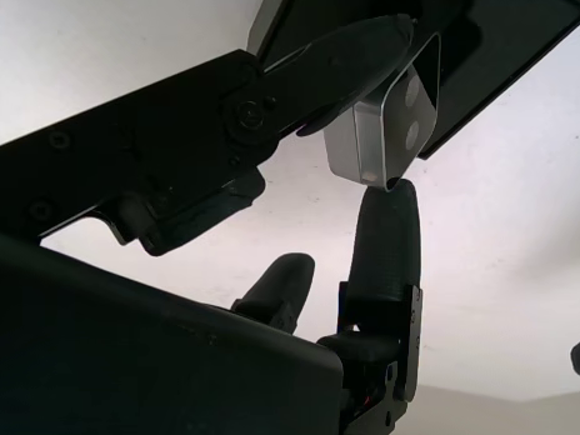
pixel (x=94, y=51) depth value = 22.7 centimetres.
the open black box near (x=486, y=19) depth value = 14.9 centimetres.
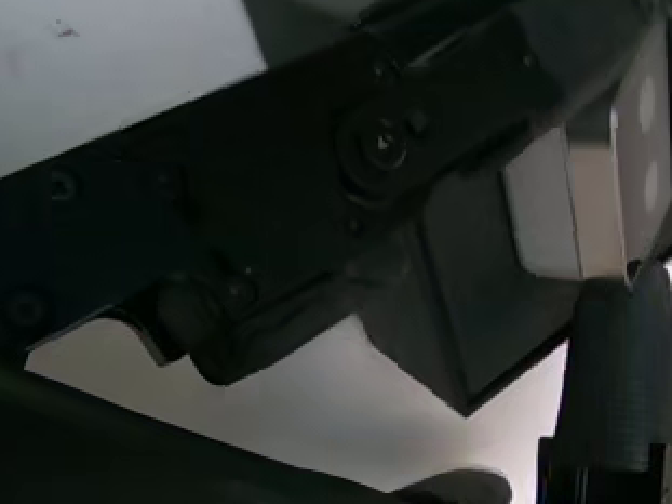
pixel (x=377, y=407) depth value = 21.7 centimetres.
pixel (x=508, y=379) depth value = 17.5 centimetres.
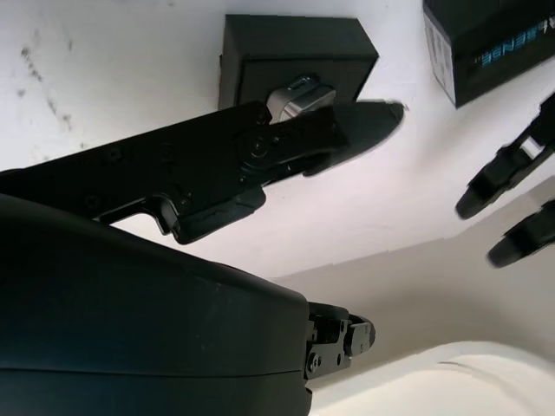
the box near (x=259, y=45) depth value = 18.0 centimetres.
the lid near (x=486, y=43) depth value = 21.9 centimetres.
